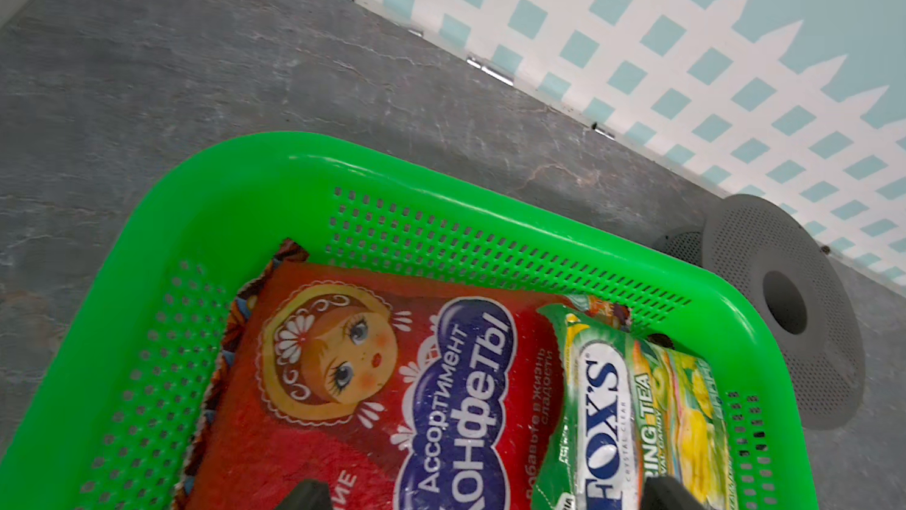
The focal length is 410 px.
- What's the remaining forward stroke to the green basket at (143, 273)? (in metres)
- About 0.080m along the axis.
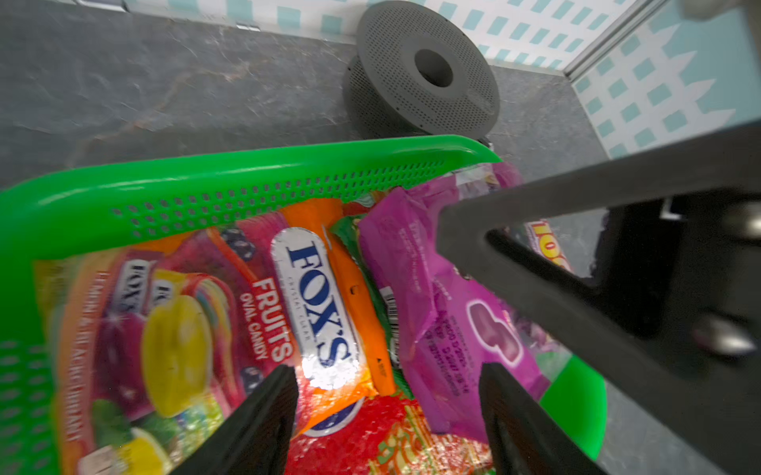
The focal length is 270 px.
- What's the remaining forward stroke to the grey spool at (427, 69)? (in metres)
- About 0.326m along the axis.
